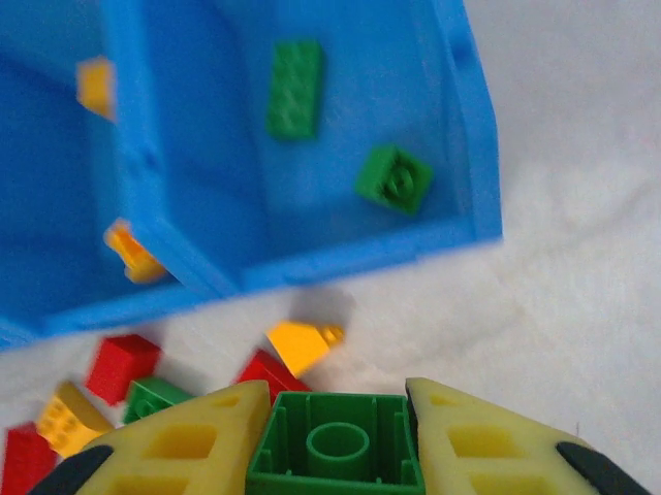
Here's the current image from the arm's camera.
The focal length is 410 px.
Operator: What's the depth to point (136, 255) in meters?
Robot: approximately 0.272 m
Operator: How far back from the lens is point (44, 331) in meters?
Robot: approximately 0.272 m
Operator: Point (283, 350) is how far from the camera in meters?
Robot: approximately 0.244 m
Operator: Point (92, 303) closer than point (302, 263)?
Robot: nope
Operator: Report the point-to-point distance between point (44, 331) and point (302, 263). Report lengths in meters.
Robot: approximately 0.191 m
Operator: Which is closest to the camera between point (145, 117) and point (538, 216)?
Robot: point (145, 117)
